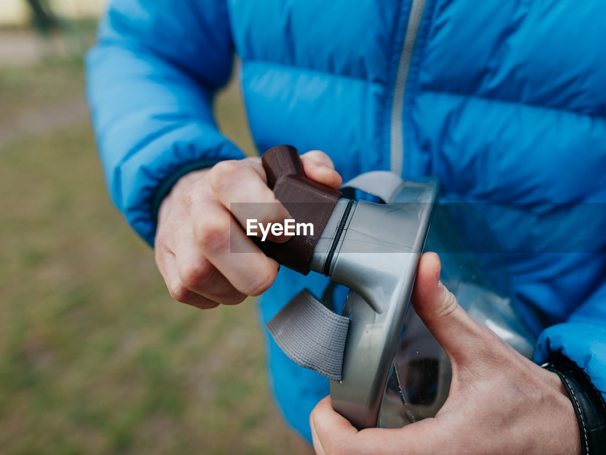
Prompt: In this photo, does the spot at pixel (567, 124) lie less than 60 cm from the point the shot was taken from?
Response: Yes.

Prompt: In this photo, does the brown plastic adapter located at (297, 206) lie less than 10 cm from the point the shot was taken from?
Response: No.

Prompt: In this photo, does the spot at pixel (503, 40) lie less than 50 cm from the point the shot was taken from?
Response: Yes.

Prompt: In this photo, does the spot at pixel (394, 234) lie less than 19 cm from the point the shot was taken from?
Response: No.

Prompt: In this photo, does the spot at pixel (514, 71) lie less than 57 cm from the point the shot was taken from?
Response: Yes.

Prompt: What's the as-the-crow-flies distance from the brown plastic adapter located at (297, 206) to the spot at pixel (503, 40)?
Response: 189 mm.

